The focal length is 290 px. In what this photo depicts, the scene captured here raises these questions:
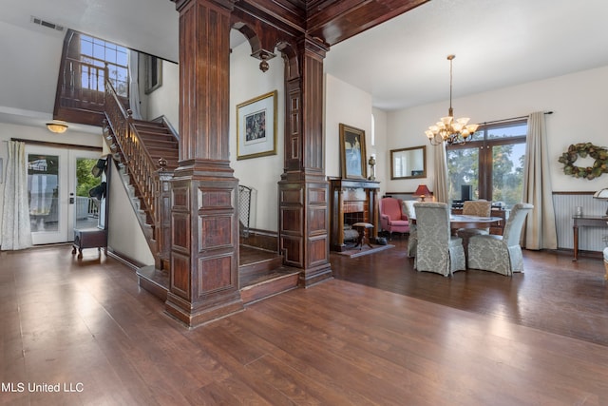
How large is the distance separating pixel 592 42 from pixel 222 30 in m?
5.28

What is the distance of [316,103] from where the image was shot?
3584 millimetres

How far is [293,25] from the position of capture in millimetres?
3184

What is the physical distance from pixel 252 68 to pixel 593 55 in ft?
18.1

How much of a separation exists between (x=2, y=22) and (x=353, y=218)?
6615mm

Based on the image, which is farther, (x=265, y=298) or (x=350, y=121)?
(x=350, y=121)

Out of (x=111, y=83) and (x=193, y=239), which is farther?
(x=111, y=83)

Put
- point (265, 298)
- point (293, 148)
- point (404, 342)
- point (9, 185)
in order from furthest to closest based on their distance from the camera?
point (9, 185) → point (293, 148) → point (265, 298) → point (404, 342)

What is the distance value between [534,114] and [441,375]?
6045 mm

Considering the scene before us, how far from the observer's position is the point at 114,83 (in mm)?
6703

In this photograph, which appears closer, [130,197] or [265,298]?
[265,298]

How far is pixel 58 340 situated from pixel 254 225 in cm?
277

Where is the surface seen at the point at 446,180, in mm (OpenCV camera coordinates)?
(3345, -537, 6742)

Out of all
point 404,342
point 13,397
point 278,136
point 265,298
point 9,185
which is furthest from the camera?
point 9,185

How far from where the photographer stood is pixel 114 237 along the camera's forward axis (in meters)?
5.31

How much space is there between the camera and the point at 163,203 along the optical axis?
333 cm

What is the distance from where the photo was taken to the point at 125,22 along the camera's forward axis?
11.9 ft

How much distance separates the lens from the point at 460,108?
6676 mm

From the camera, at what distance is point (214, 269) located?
2.52 meters

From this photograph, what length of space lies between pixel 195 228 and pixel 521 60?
5711 millimetres

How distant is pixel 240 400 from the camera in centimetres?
149

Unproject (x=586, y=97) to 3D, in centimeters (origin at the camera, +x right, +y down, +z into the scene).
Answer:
(511, -191, 518)

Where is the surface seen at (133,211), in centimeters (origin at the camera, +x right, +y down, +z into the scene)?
(-269, 13, 451)
